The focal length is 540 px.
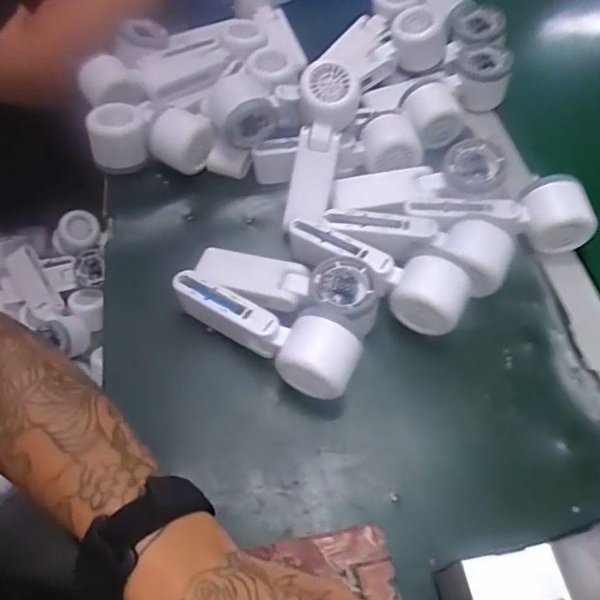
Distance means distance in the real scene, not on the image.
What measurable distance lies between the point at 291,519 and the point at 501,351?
0.729 feet

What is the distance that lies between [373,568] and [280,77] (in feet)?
1.528

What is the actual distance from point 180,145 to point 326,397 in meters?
0.297

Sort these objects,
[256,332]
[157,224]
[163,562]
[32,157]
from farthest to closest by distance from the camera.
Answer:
1. [32,157]
2. [157,224]
3. [256,332]
4. [163,562]

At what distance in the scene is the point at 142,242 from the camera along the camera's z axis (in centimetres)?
52.8

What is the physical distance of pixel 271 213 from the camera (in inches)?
21.37

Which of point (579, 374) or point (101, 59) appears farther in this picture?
point (101, 59)

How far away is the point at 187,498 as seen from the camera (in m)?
0.305

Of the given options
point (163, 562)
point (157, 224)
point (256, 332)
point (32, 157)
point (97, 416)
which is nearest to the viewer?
point (163, 562)

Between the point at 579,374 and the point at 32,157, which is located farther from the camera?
the point at 32,157

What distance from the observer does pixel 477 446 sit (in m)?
0.432

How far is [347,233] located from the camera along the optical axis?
487 millimetres

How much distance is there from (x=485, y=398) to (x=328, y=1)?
0.596m

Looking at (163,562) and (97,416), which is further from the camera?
(97,416)

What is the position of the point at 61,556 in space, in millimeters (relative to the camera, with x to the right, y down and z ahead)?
(-222, 238, 513)

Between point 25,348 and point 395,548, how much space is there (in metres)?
0.284

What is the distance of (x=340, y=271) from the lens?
0.452m

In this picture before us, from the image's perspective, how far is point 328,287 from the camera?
44.8 centimetres

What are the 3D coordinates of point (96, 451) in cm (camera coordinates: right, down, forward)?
(-11.5, 8.6, 31.1)

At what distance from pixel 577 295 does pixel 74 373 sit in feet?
1.365

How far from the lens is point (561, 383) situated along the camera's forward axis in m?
0.454

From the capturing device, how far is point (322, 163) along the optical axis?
520 mm

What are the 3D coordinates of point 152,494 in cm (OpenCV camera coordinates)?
(-7.9, 10.4, 29.4)
